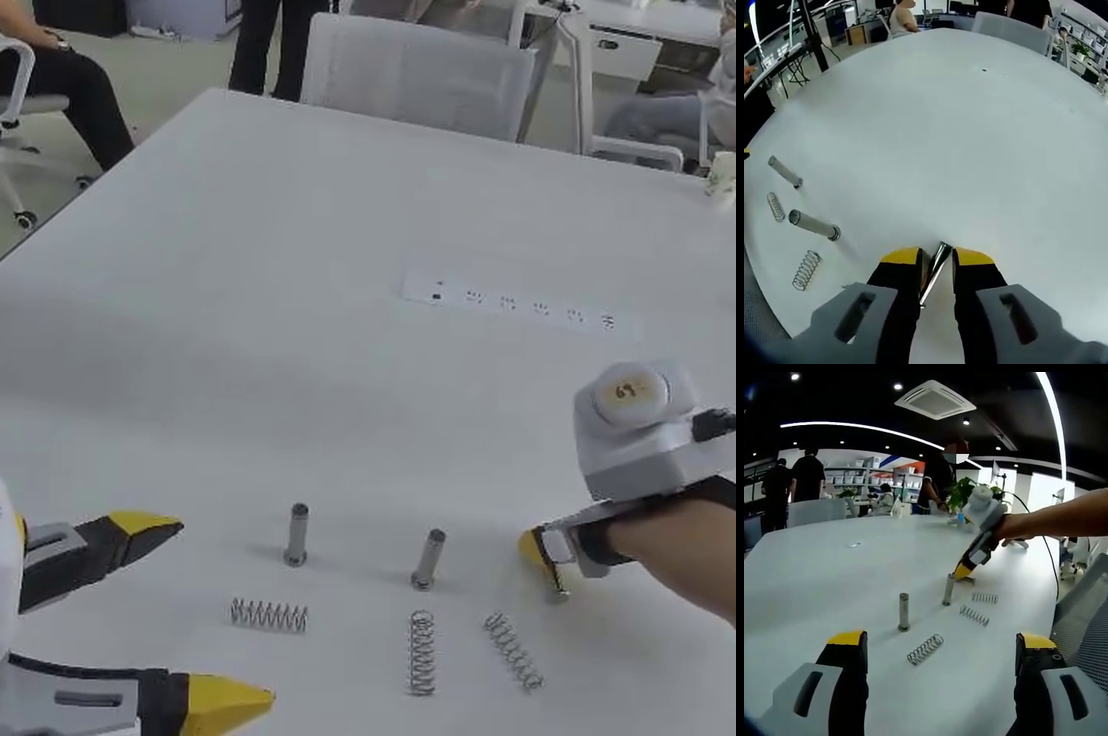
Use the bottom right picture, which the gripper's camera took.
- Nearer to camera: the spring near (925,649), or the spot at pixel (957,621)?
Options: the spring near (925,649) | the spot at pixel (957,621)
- the spring near (925,649)
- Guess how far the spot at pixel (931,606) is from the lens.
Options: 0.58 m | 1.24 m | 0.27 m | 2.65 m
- 0.27 m
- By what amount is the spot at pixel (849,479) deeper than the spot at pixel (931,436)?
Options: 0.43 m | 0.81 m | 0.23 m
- 0.81 m
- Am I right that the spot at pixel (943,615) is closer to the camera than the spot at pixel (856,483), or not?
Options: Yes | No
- Yes
